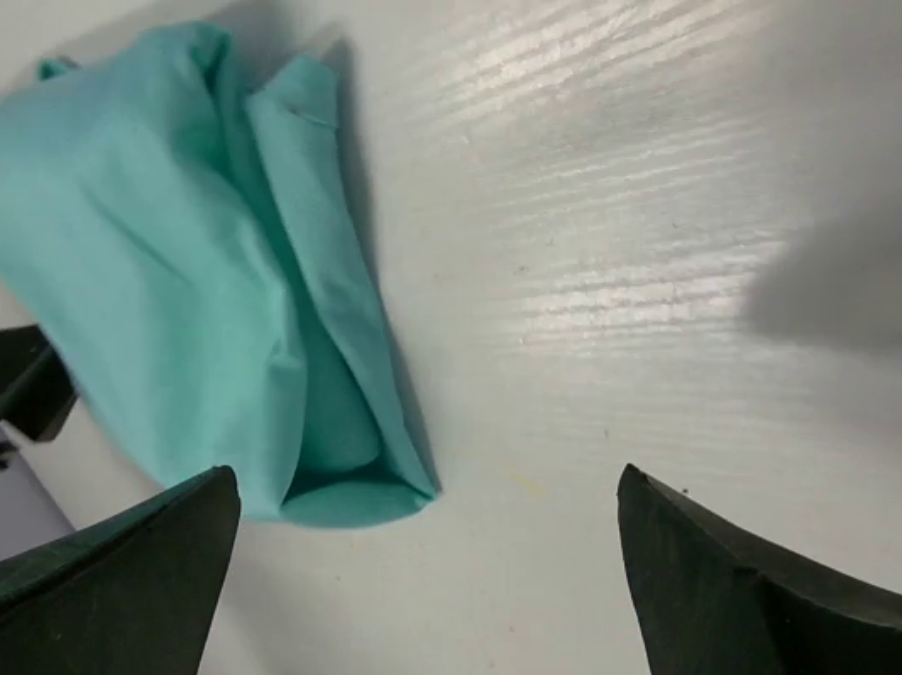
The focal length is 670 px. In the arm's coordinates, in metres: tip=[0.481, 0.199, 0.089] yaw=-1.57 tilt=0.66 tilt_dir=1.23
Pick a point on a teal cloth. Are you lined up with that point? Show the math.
Teal cloth: at (151, 203)
Spot straight below the gripper: (575, 346)
Gap right in the picture ≈ -0.138 m
Gap up in the picture ≈ 0.024 m
Picture right, in the arm's axes = (cos(yaw), sin(yaw)) = (cos(-1.57), sin(-1.57)) = (0.001, -1.000)
Picture up, in the arm's axes = (-sin(yaw), cos(yaw)) = (1.000, 0.001)
Move = gap right × picture right + gap up × picture up = -0.138 × (0.001, -1.000) + 0.024 × (1.000, 0.001) = (0.024, 0.138) m
Target = tip + move = (0.481, 0.199) + (0.024, 0.138) = (0.505, 0.337) m
Distance to move = √(0.024² + 0.138²) = 0.140 m
Lined up (within 0.02 m)? 0.140 ≥ 0.02, so no
